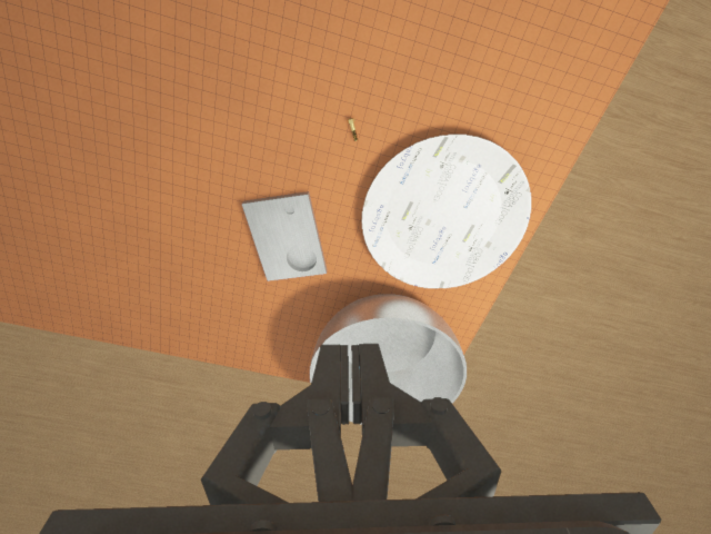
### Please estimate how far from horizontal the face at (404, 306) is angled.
82°

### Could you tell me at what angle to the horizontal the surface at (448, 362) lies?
72°

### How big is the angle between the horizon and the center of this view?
58°

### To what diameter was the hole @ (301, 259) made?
0.04 meters

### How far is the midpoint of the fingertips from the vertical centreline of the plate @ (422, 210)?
0.15 meters

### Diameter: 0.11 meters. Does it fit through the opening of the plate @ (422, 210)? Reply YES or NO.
YES

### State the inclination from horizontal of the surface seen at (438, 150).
23°

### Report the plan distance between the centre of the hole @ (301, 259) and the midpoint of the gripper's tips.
0.18 meters

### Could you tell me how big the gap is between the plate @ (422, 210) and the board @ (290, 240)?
0.06 meters

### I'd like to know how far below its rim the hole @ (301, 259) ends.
0.01 meters

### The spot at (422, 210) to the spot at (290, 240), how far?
0.17 meters

